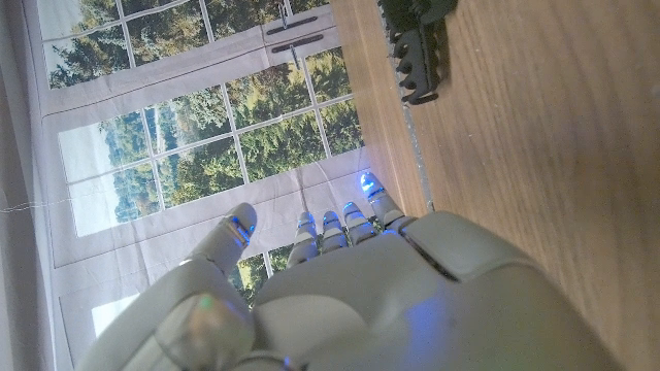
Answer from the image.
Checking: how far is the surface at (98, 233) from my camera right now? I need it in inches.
19.9
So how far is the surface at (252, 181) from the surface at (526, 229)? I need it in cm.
47.4
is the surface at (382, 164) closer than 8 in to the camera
no
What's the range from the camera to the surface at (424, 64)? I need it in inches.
6.7
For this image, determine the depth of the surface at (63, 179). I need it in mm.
515
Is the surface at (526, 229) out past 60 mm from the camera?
yes
